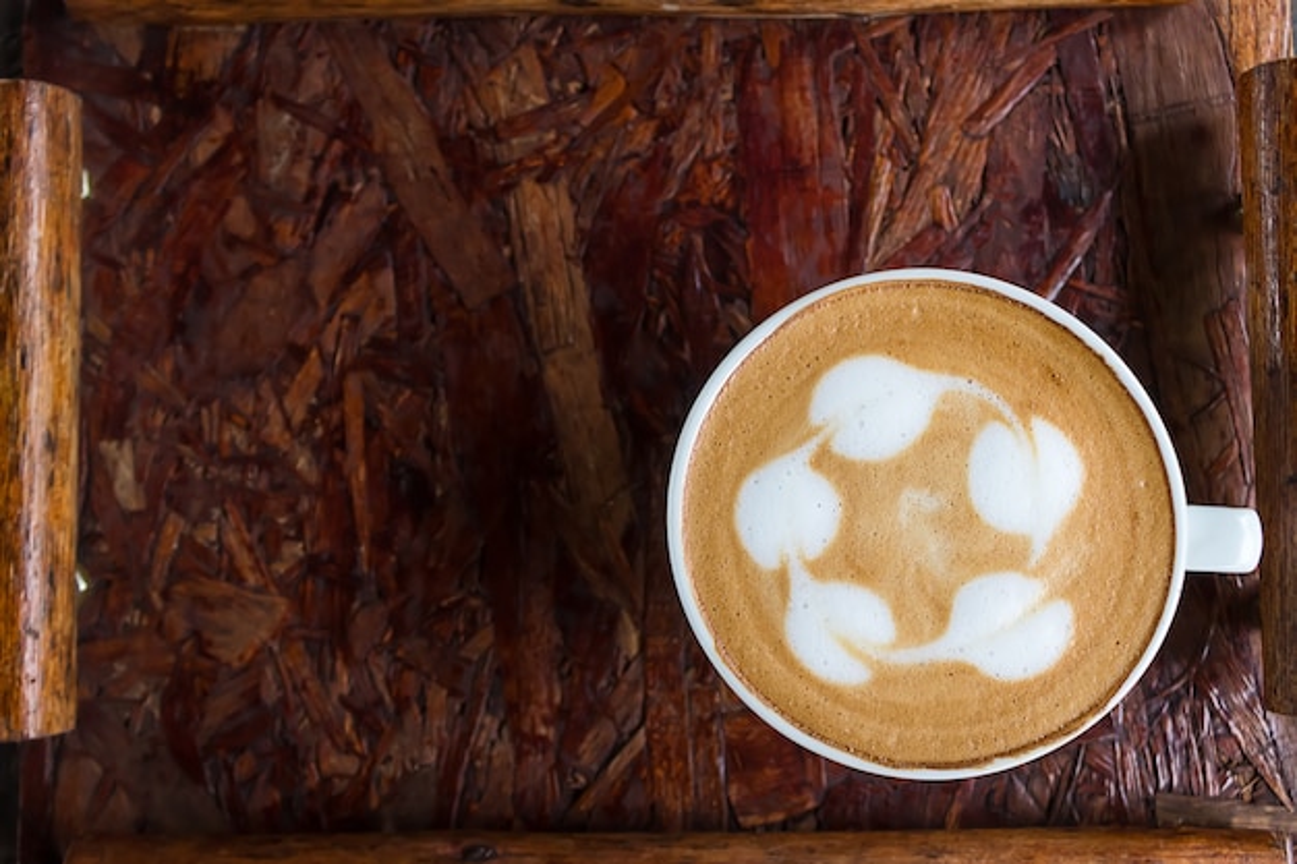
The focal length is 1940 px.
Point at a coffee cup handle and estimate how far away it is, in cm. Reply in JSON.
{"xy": [1223, 539], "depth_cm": 38.8}
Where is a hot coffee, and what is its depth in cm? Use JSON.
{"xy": [927, 527], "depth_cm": 38.1}
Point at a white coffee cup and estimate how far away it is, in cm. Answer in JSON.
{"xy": [1194, 527], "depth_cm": 39.0}
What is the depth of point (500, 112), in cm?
43.9
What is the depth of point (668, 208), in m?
0.437
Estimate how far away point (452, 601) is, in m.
0.434
